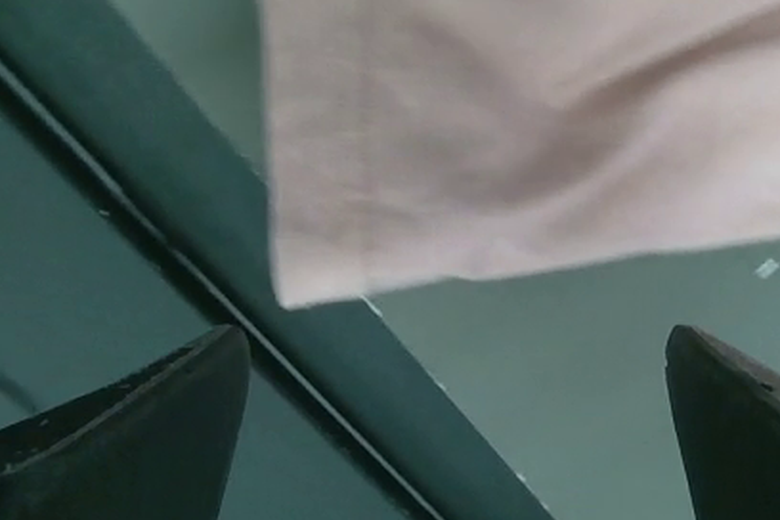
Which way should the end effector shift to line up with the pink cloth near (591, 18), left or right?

right

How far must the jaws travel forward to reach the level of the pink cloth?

approximately 10.6 centimeters

